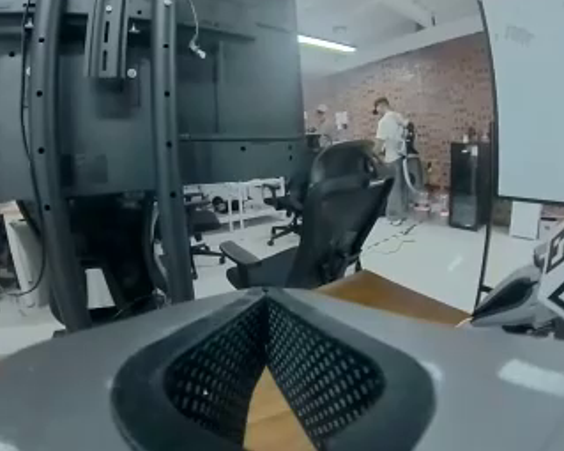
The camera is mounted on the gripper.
Which one's further back, the spot at pixel (30,253) or the spot at pixel (449,184)?
the spot at pixel (449,184)

Which is nearer to the camera, would you say: the spot at pixel (308,163) or the spot at pixel (335,234)?
the spot at pixel (308,163)

From where this photo was taken, how far away is the spot at pixel (352,23)? A rough figure will do.
approximately 288 centimeters

Which one's further back, the spot at pixel (53,46) or the spot at pixel (425,30)?
the spot at pixel (425,30)

